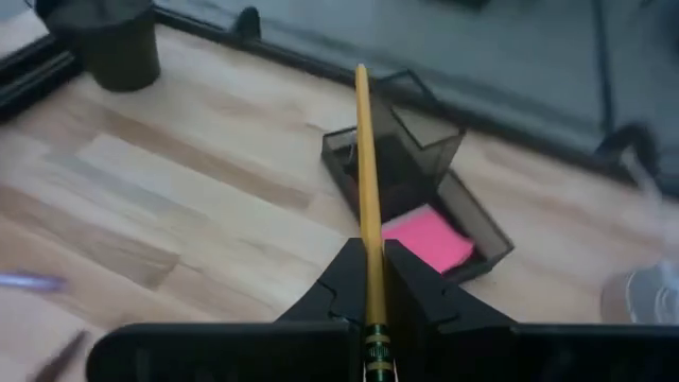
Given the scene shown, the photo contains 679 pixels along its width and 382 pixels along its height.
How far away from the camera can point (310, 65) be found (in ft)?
1.675

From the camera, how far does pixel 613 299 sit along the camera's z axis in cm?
33.5

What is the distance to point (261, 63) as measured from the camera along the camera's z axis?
521mm

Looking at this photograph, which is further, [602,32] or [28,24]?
[602,32]

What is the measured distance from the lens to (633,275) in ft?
1.109

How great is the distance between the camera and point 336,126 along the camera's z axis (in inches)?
17.99

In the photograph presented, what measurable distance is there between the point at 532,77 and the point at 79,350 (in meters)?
2.291

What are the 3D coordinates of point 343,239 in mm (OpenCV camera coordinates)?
(3, 48, 361)

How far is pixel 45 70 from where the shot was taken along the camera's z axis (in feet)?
1.453

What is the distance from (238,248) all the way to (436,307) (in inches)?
12.02

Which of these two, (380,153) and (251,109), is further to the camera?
(251,109)

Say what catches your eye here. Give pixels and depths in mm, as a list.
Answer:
- yellow pencil [365,174]: 133 mm

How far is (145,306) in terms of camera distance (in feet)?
0.992

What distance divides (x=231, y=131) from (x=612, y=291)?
0.457 meters

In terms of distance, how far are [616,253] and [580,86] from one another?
2.048 metres

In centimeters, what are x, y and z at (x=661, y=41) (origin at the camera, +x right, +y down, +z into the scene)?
(224.1, -105.8, 238.9)

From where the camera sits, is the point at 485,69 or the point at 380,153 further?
the point at 485,69

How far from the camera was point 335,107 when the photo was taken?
0.478 meters
